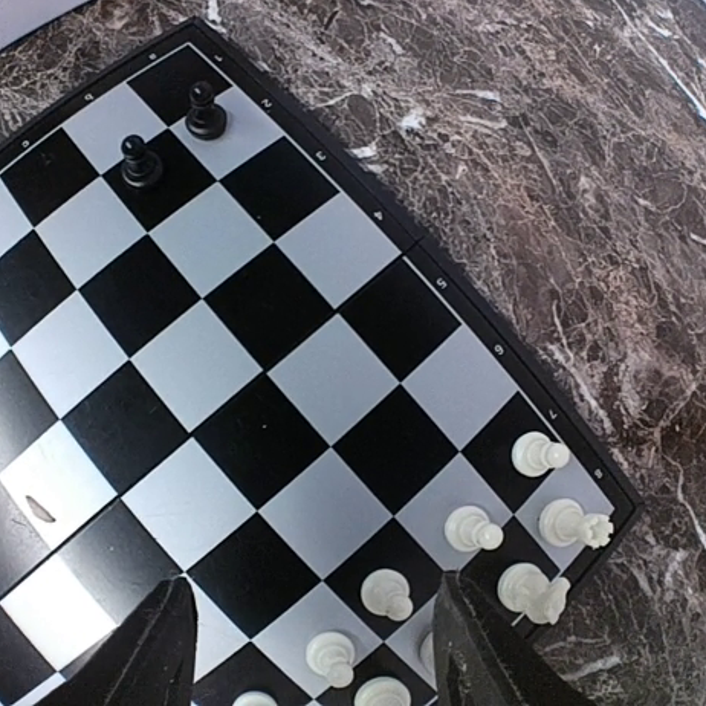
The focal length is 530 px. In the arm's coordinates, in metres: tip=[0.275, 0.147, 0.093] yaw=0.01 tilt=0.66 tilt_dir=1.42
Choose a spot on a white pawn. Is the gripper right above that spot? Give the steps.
White pawn: pixel (563, 523)
Going straight down, the gripper lands at: (289, 545)
Offset right in the picture ≈ 0.093 m
Offset up in the picture ≈ 0.002 m
Picture right, in the arm's axes = (cos(yaw), sin(yaw)) = (cos(0.01), sin(0.01)) = (1.000, 0.010)
Picture up, in the arm's axes = (-sin(yaw), cos(yaw)) = (-0.010, 1.000)
Move = offset right · picture right + offset up · picture up = 0.093 · (1.000, 0.010) + 0.002 · (-0.010, 1.000) = (0.093, 0.003) m
New position = tip + move = (0.275, 0.147) + (0.093, 0.003) = (0.368, 0.150) m
Length of the move = √(0.093² + 0.003²) = 0.093 m
Lined up (within 0.02 m)? 0.093 ≥ 0.02, so no
